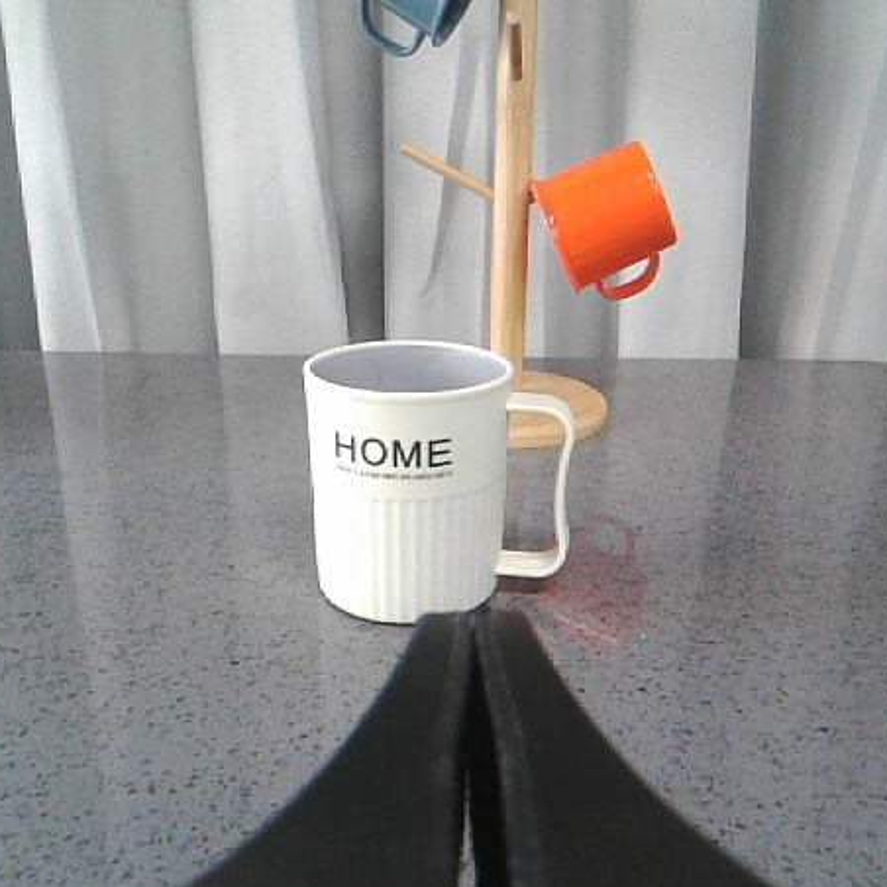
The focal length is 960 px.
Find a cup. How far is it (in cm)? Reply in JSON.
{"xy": [607, 214], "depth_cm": 54.6}
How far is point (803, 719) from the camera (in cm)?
32.7
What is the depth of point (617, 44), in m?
0.699
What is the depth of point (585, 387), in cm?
64.4
